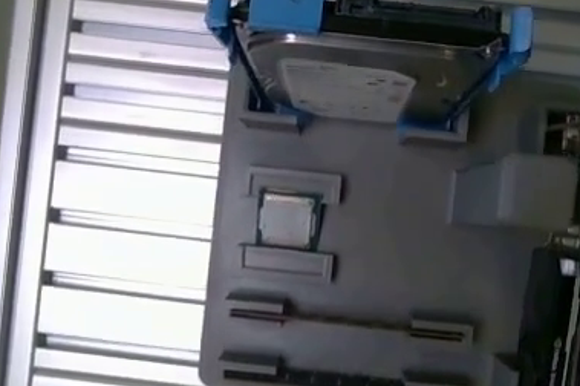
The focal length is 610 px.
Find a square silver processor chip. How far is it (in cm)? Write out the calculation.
Position in the image: (286, 213)
Edge pixels: (257, 217), (317, 223)
Apparent span = √((317 - 257)² + (223 - 217)²) = 60 px
Physical span ≈ 3.5 cm
Distance = focal length · physical span / apparent span = 610 · 3.5 / 60 = 35.6 cm
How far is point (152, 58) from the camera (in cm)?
37.2
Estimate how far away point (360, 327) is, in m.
0.359
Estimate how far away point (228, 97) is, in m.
0.363
